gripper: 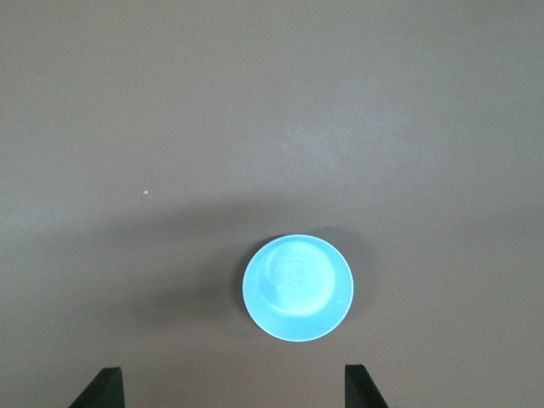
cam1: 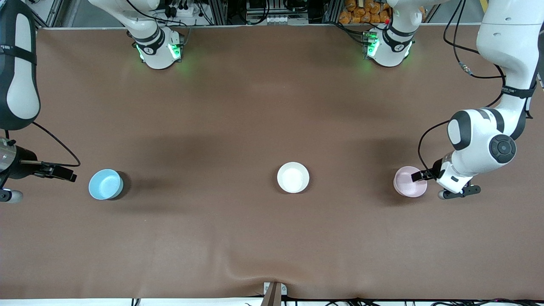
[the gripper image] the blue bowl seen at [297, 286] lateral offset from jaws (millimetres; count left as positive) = -60
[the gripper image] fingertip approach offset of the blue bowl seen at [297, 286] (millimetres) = 283
